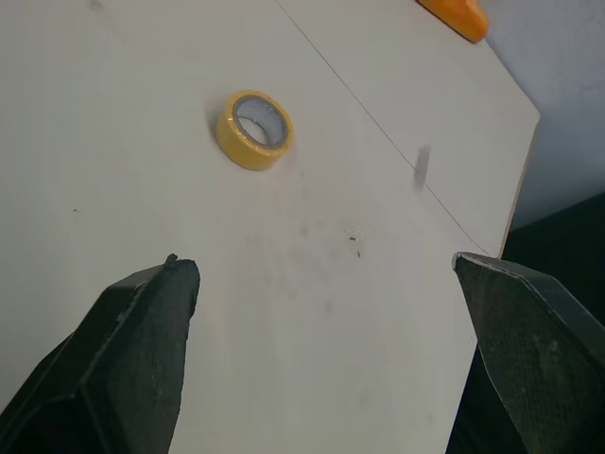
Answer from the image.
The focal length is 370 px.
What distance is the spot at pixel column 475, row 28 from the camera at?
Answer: approx. 531 millimetres
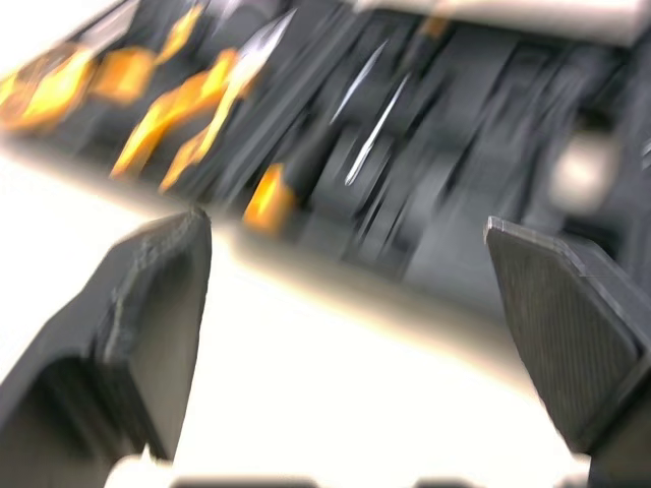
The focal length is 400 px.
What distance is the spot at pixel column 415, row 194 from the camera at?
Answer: approx. 216 millimetres
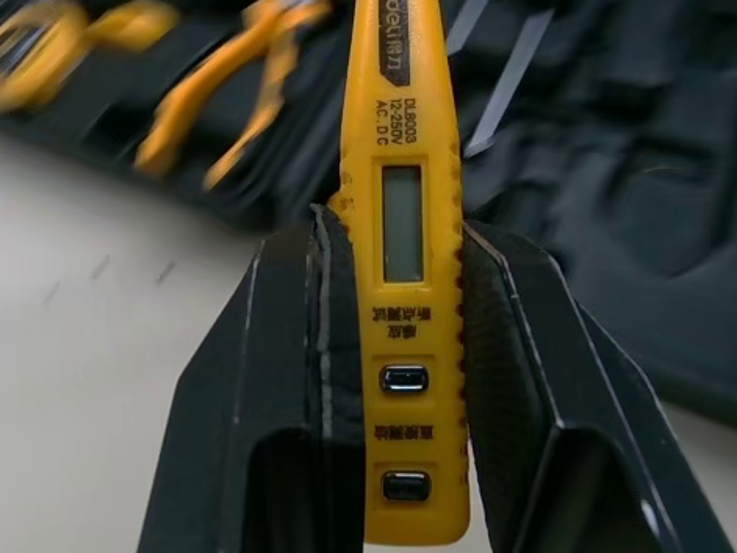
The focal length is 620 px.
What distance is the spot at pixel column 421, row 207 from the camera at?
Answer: approx. 86 millimetres
